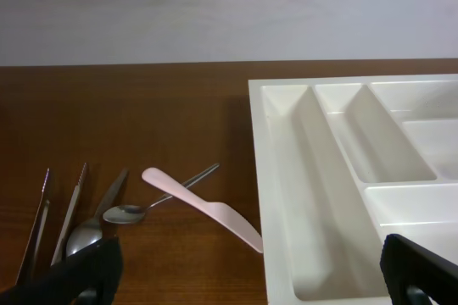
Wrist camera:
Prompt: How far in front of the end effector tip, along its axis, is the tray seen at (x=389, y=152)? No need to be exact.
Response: Around 23cm forward.

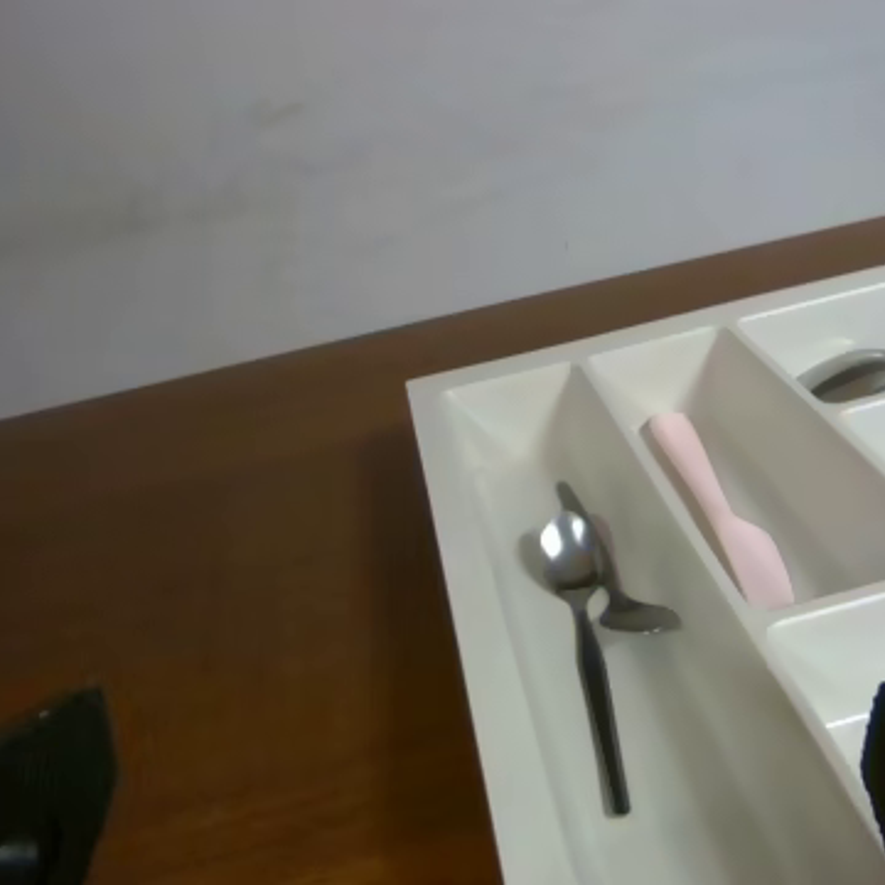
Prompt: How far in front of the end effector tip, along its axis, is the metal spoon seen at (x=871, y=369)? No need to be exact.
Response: Around 34cm forward.

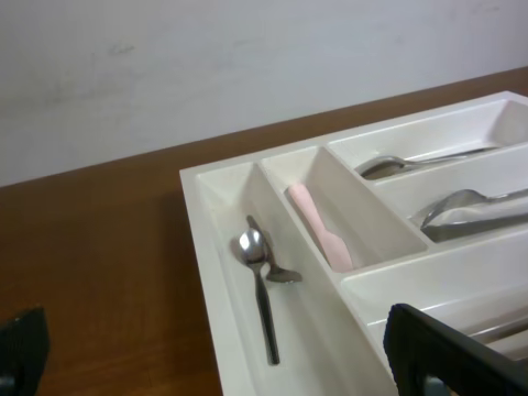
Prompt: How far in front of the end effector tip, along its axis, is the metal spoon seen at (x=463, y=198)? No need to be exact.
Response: Around 25cm forward.

